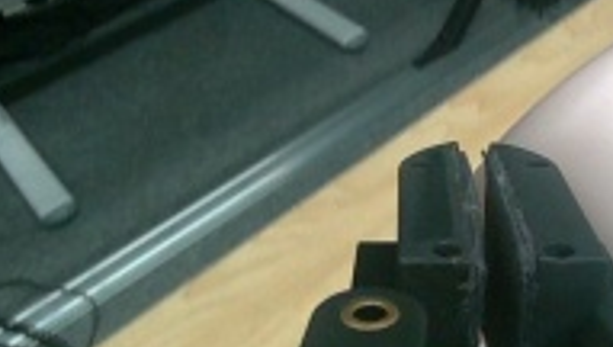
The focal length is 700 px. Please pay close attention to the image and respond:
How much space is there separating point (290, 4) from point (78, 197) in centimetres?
70.3

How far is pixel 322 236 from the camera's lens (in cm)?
45.1

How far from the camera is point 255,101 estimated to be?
5.149ft

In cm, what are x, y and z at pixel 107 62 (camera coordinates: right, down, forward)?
(-47.4, -26.9, 178.7)

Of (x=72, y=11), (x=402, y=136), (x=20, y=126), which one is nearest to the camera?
(x=402, y=136)

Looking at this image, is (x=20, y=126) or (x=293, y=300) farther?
(x=20, y=126)

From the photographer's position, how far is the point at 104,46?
6.056 ft

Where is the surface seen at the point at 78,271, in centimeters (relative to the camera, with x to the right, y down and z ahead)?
(-39.9, 17.5, 131.1)

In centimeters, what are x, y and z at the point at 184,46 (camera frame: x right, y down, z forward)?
(-29.1, -31.2, 178.2)

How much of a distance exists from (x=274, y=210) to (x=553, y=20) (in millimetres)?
800

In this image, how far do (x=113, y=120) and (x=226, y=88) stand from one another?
0.832ft

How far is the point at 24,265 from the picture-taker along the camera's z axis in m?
1.347

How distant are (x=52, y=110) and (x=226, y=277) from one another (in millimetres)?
1364

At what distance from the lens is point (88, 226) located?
138.8cm

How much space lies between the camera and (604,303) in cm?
7.2

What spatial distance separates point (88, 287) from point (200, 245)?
0.201 metres

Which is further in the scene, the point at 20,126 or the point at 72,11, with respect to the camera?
the point at 72,11

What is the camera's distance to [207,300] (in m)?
0.433

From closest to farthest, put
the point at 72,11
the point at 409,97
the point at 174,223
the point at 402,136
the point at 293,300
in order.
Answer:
the point at 293,300, the point at 402,136, the point at 174,223, the point at 409,97, the point at 72,11

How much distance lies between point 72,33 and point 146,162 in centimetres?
57.8

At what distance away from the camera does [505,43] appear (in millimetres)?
1551

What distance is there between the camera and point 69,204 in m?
1.400

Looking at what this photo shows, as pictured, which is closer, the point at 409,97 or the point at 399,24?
the point at 409,97
